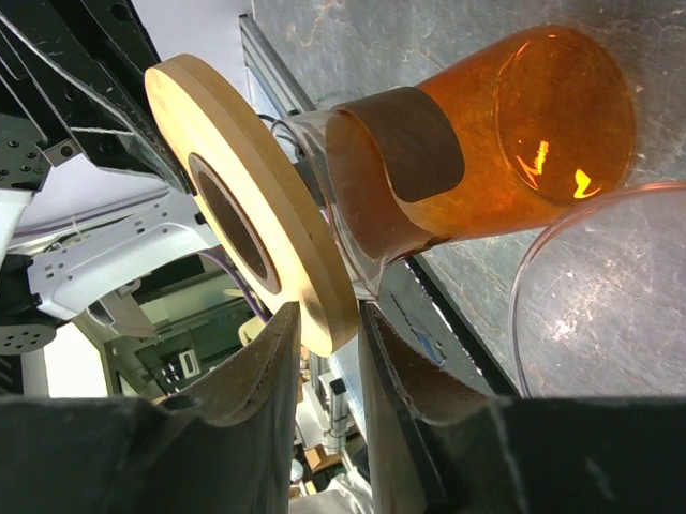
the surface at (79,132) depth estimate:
224 mm
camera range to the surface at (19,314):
451 mm
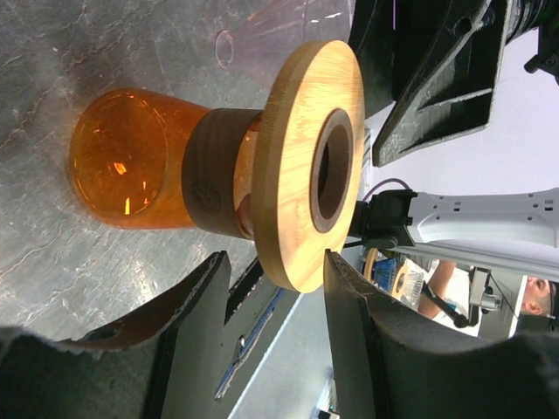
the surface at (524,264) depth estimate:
868 mm
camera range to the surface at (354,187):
225 mm
